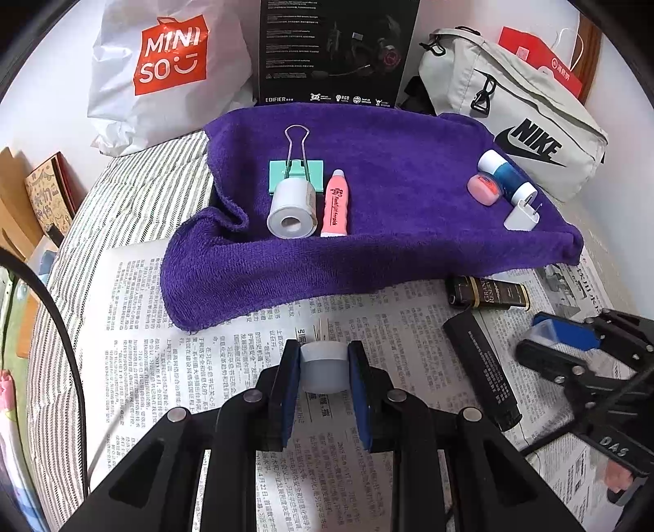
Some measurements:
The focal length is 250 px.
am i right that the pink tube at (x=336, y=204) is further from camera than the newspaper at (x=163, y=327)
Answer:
yes
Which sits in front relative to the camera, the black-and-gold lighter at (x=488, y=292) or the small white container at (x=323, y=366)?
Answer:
Of the black-and-gold lighter at (x=488, y=292) and the small white container at (x=323, y=366), the shallower in depth is the small white container.
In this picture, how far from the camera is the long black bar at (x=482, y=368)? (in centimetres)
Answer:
The camera sees the long black bar at (x=482, y=368) at a depth of 11.5cm.
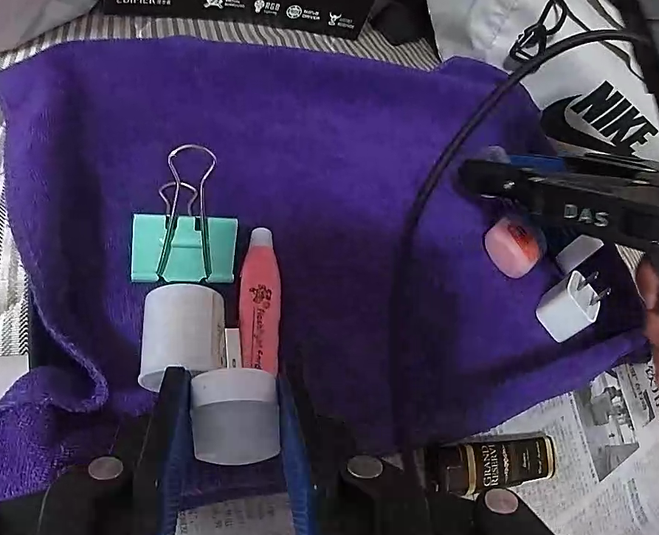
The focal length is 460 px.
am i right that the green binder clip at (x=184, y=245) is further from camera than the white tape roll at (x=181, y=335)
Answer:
yes
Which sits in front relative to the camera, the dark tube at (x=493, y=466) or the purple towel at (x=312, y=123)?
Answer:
Of the dark tube at (x=493, y=466) and the purple towel at (x=312, y=123), the shallower in depth is the dark tube.
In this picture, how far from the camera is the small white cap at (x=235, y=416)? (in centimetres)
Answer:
The camera sees the small white cap at (x=235, y=416) at a depth of 10.6cm.
